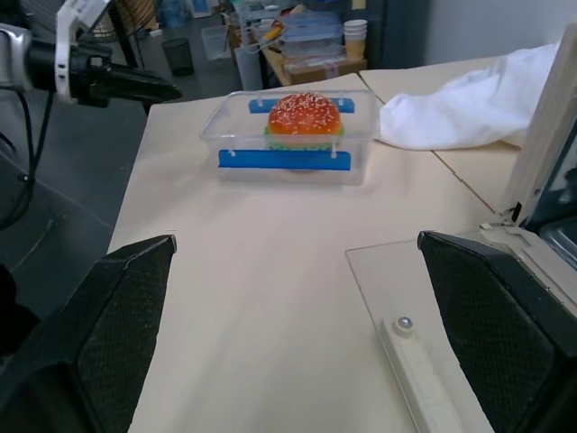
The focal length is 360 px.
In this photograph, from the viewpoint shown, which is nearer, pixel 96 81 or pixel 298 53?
pixel 96 81

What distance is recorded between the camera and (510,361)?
0.07 meters

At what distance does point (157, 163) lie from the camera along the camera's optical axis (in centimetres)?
48.5

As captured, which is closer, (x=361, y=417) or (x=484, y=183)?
(x=361, y=417)

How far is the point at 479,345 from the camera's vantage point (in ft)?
0.24

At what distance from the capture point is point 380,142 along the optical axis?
0.48m

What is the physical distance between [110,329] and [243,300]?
238 millimetres

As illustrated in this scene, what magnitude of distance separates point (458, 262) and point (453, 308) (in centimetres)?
1.1

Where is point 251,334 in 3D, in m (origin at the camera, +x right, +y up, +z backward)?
(-0.024, -0.091, -0.271)

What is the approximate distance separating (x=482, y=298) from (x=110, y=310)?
0.239 ft

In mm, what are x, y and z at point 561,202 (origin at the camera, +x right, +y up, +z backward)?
(219, 9, -278)

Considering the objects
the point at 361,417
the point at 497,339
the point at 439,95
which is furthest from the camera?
the point at 439,95

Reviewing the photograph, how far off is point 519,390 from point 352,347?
0.659 feet

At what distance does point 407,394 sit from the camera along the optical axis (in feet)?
0.73

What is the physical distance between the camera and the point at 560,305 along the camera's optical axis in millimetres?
62

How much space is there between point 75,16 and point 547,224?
459mm

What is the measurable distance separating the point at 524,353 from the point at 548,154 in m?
0.25

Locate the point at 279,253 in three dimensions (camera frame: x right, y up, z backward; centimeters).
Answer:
(-0.4, -3.6, -33.6)

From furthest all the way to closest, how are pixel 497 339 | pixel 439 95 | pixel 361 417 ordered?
pixel 439 95, pixel 361 417, pixel 497 339

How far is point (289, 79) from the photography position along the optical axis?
1.08 m

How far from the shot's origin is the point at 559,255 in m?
0.26

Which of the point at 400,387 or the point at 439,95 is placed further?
the point at 439,95

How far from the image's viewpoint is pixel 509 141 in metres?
0.42
